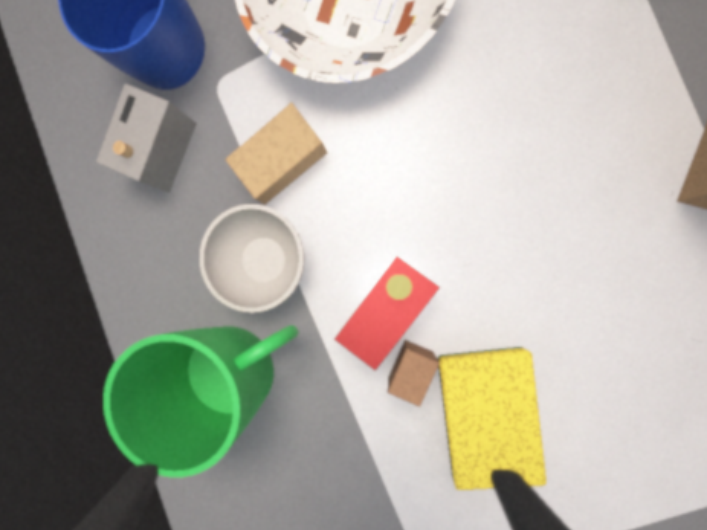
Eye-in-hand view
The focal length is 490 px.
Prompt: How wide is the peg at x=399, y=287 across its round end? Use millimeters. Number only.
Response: 17

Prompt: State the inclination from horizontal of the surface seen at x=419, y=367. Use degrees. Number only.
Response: 0

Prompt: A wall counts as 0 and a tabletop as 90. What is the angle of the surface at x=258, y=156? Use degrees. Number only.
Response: 90

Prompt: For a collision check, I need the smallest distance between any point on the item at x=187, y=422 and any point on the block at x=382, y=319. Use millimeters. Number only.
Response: 26

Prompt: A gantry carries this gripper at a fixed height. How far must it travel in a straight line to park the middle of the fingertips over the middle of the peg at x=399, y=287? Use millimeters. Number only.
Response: 40

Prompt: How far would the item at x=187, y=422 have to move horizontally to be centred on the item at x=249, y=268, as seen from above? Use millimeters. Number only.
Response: 99

